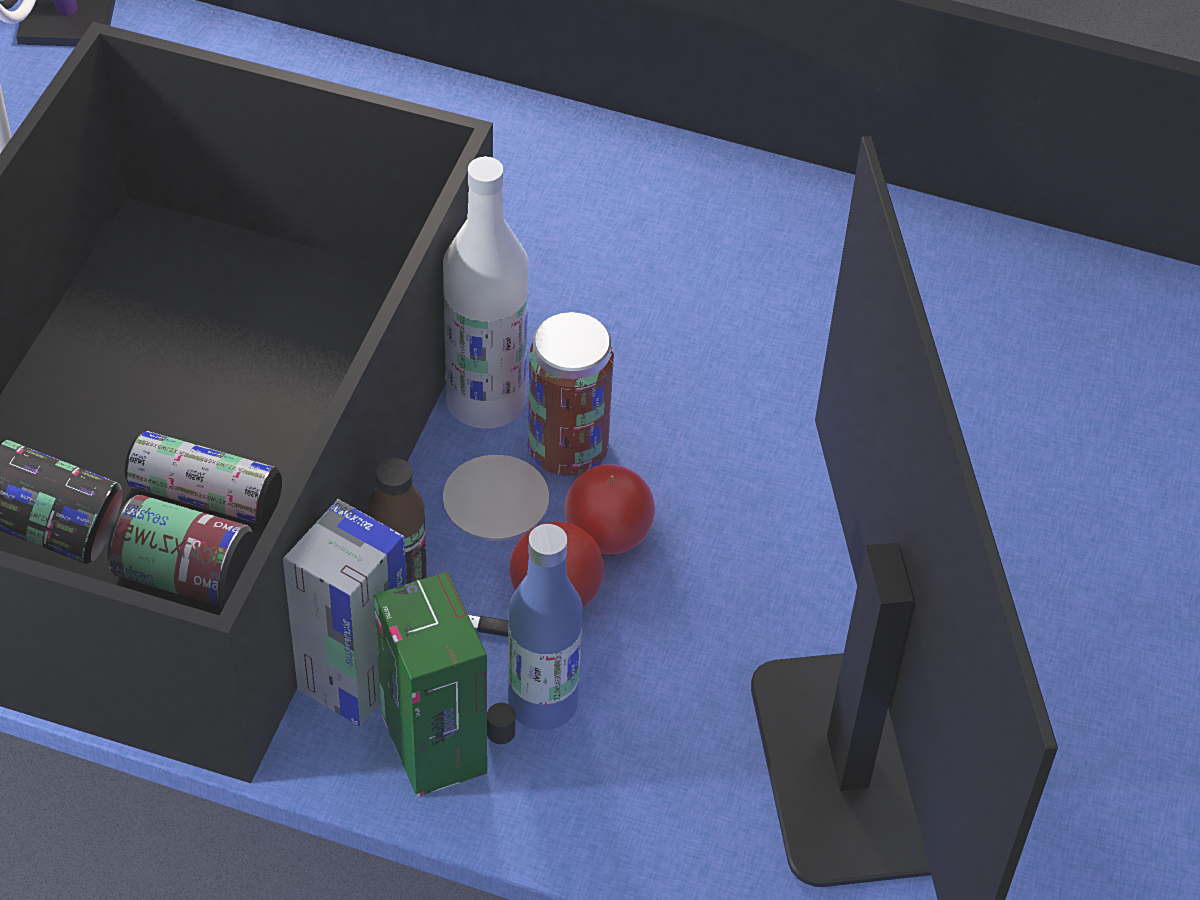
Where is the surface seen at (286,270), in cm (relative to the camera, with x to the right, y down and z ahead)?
(-30.9, -17.7, 235.0)

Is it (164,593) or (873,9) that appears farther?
(873,9)

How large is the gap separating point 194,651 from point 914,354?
602mm

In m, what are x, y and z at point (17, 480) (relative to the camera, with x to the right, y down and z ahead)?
(-0.487, 0.026, 1.992)

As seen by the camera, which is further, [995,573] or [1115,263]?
[1115,263]

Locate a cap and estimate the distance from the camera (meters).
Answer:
[501,723], 1.999 meters

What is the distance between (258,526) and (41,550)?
0.19m

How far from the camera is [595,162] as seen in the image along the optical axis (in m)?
2.46

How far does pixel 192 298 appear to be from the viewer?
2.32 meters

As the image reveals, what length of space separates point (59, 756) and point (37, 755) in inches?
1.02

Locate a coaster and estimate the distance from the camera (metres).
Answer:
(495, 497), 2.180 metres

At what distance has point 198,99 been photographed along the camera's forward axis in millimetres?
2262

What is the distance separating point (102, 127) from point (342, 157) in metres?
0.24

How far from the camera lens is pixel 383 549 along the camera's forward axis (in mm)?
1905

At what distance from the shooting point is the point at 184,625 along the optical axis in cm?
182.7

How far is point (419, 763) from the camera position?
1943mm

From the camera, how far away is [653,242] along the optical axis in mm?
2396

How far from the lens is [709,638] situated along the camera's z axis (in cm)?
209.4

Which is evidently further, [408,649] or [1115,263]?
[1115,263]
